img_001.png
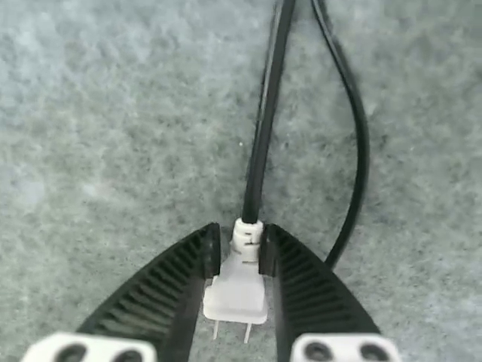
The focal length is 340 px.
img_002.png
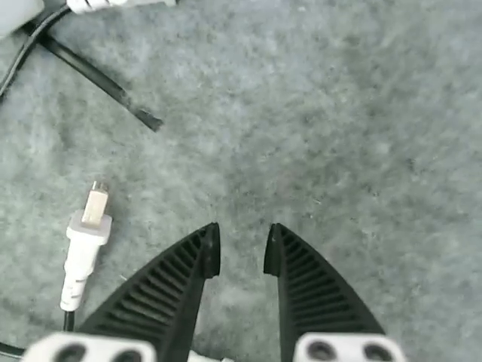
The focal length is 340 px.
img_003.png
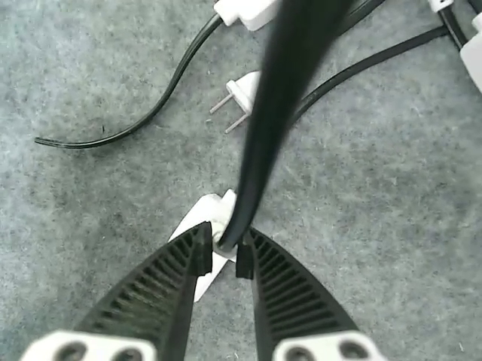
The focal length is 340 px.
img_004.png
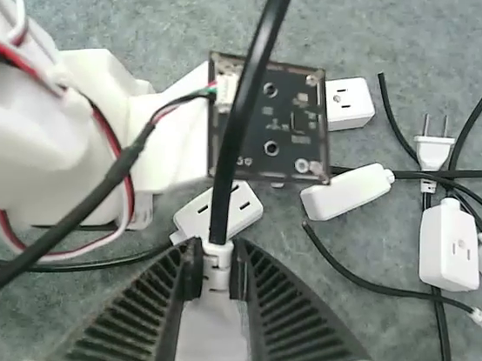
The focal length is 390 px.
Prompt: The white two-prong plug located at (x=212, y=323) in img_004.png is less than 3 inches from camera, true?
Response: No.

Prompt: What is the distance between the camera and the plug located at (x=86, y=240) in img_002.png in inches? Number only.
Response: 5.0

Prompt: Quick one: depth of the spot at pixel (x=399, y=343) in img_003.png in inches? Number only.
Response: 6.8

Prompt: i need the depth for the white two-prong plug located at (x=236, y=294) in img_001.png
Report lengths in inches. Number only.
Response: 5.0

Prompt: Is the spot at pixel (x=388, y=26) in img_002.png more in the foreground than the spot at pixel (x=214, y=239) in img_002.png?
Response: No.

